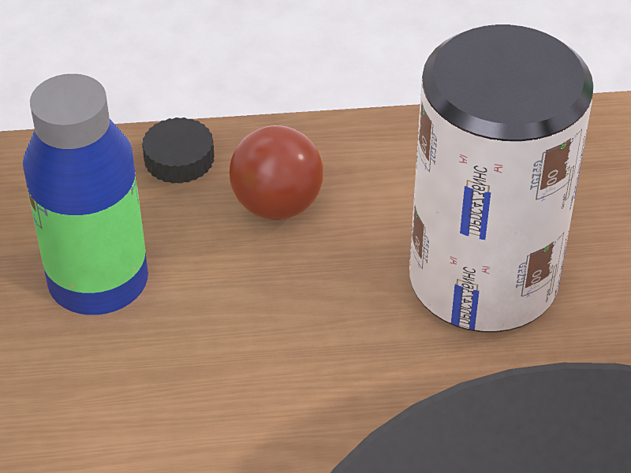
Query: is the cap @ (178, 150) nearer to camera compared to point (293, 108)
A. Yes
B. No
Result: A. Yes
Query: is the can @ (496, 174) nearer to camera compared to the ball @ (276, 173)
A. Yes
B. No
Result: A. Yes
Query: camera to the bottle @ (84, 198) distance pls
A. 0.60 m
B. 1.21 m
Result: A. 0.60 m
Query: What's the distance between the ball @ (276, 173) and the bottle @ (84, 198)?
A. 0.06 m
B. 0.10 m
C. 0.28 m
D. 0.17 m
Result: B. 0.10 m
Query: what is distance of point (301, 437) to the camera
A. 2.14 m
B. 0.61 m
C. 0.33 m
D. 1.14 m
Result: B. 0.61 m
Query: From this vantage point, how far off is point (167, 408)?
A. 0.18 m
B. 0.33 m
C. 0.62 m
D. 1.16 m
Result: C. 0.62 m
